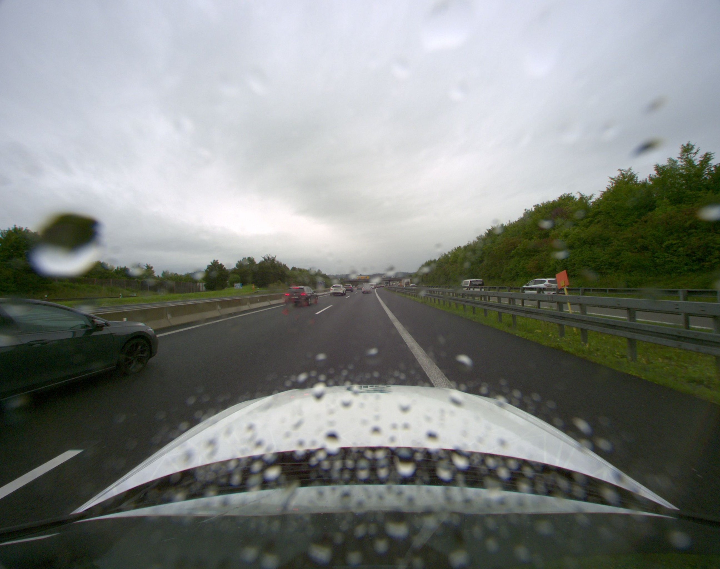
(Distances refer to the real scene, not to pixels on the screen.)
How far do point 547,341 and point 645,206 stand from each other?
1306 inches

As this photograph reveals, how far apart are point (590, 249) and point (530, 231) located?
16530 millimetres

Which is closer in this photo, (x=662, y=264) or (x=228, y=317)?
(x=228, y=317)

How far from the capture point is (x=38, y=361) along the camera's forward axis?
11.2ft

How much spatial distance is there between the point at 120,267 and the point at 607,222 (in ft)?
332

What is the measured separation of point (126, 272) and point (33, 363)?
9281 cm

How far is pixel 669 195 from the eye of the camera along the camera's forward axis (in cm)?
2260

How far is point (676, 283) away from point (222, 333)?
27.9m

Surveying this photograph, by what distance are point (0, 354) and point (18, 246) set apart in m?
63.1

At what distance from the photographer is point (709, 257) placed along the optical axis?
17562 millimetres

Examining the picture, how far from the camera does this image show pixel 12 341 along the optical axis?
10.6ft

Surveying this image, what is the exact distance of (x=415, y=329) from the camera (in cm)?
893

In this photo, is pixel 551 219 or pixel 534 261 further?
pixel 551 219

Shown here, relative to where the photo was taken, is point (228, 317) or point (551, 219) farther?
point (551, 219)

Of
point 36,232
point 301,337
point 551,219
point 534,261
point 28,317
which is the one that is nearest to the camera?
point 28,317

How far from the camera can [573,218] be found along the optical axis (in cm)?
3684

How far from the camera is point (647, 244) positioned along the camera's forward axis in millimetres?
21686

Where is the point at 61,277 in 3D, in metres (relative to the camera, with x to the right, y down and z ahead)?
(-60.02, -1.15, 53.29)

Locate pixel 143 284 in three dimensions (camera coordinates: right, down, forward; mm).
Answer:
(-60940, 516, 74170)

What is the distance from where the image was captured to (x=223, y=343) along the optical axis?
726 cm

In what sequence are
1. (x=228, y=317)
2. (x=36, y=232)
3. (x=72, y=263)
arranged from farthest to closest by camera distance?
(x=72, y=263)
(x=36, y=232)
(x=228, y=317)

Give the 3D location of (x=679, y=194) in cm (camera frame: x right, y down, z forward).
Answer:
(2884, -804, 2471)

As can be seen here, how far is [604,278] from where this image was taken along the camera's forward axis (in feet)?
83.1
